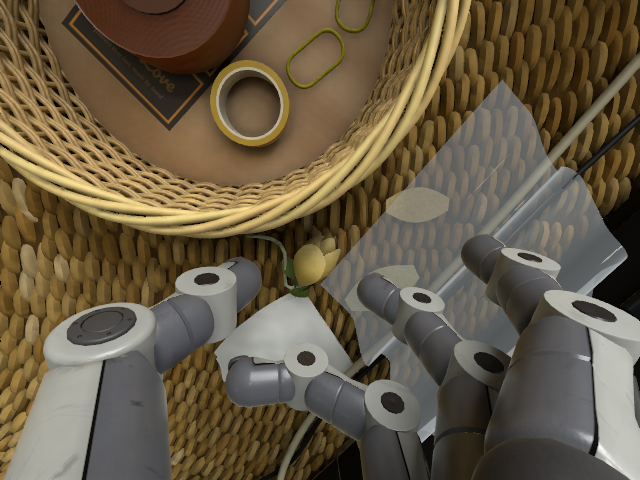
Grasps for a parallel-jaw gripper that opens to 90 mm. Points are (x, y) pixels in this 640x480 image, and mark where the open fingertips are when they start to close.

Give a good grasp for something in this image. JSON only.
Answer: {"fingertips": [[222, 153], [286, 57]]}

